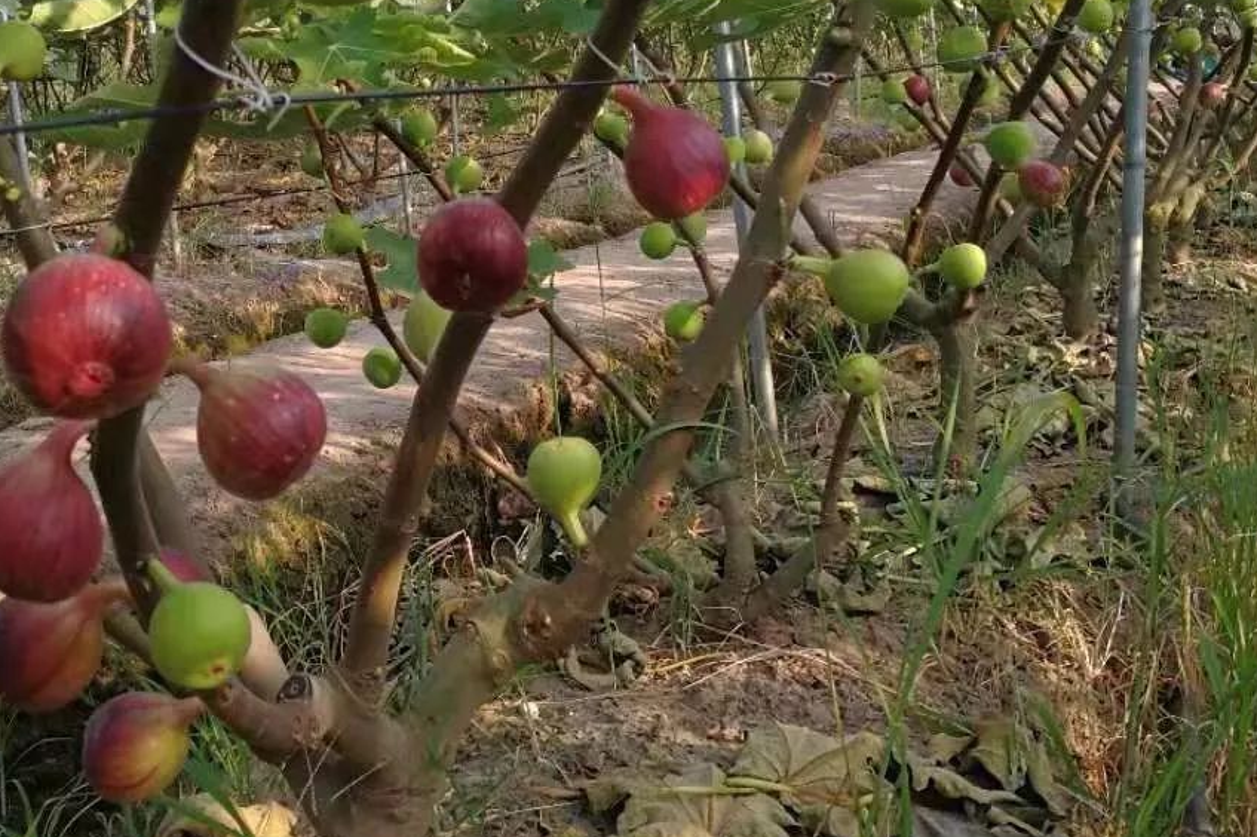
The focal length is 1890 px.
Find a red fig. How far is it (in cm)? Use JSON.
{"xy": [34, 523], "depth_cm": 48.6}
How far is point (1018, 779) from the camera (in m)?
1.01
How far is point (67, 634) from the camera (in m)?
0.53
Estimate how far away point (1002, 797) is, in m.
0.98
